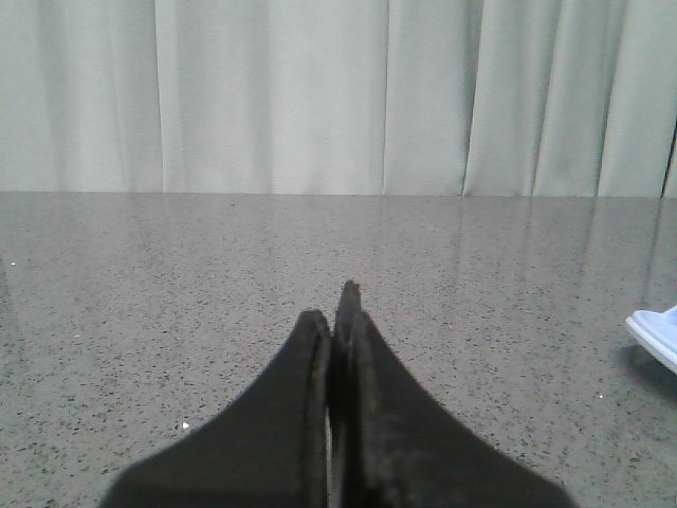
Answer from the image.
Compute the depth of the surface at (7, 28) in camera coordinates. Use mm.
About 671 millimetres from the camera.
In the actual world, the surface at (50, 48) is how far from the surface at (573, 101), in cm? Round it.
It's about 71 centimetres.
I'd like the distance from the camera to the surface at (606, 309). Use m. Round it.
That's 0.40 metres.
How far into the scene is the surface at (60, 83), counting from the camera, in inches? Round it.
Close to 27 inches.
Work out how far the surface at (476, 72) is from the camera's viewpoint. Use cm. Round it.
Its depth is about 71 centimetres.
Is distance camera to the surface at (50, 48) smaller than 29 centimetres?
no
